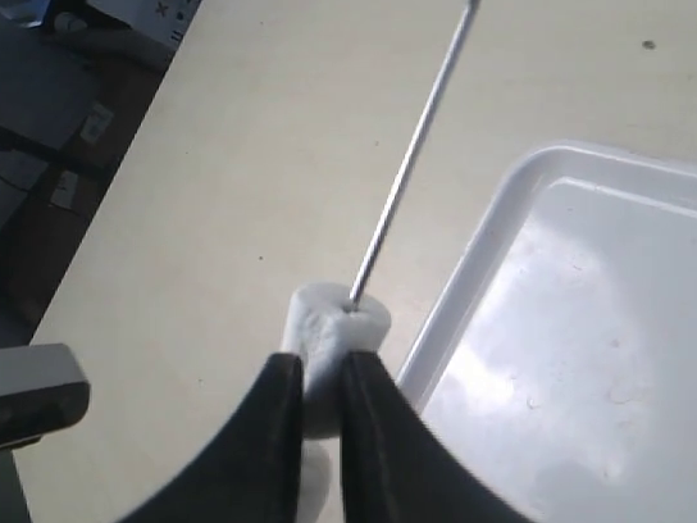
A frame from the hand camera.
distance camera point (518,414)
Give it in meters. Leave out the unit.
0.292
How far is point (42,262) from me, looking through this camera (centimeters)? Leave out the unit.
160.8
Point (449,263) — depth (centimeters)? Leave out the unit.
35.1
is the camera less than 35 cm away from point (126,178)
nope
